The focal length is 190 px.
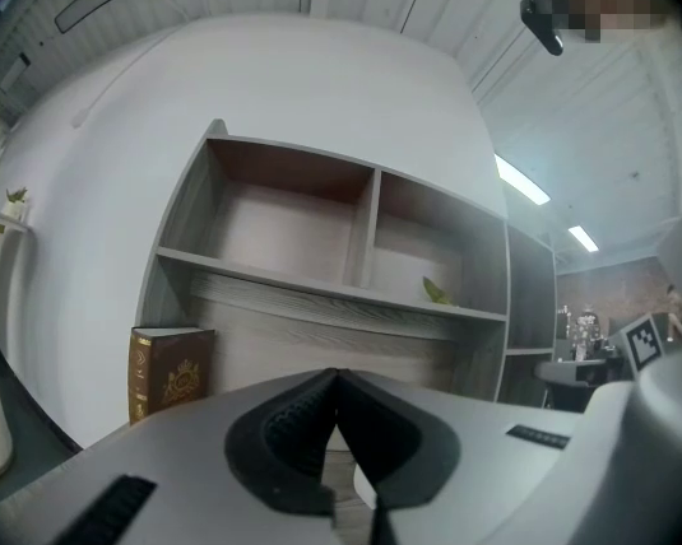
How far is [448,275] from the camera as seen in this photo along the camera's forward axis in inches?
17.47

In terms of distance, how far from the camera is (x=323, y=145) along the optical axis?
17.20 inches

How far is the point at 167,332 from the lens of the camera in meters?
0.208

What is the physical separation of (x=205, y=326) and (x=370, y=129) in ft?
2.116

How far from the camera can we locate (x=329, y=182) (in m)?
0.350

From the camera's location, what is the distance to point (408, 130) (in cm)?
51.2

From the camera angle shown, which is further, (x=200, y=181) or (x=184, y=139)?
(x=184, y=139)

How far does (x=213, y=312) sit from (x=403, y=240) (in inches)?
17.02

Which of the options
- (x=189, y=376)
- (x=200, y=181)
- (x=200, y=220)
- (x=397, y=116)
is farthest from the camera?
(x=397, y=116)

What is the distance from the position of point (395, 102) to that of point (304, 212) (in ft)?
1.820

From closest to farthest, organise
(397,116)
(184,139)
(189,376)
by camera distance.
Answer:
(189,376)
(184,139)
(397,116)

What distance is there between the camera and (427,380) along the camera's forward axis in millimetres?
388

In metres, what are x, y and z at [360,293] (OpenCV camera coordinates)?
(0.025, 0.028, 0.253)

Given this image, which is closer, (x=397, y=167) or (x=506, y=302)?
(x=506, y=302)

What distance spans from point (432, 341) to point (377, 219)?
0.307 meters

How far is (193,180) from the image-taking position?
0.828ft

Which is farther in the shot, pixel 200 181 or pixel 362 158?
pixel 362 158

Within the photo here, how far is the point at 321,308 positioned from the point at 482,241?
40.2 cm

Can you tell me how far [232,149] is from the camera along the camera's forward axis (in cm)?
27.6

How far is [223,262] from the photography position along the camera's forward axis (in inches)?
8.81

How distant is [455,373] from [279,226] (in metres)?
0.524

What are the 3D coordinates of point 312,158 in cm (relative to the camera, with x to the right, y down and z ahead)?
(-4.5, -19.0, 29.2)

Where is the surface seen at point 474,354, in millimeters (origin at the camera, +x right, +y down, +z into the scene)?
(292, 177, 353)
